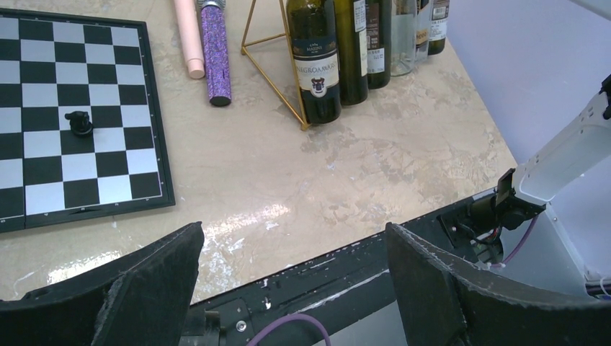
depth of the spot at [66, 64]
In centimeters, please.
42.6 cm
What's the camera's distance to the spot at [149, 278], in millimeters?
91 mm
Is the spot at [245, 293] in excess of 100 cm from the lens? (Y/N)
N
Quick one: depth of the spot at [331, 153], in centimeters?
58.0 cm
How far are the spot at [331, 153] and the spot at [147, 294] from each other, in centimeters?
50.4 cm
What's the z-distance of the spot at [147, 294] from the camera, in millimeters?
90 mm
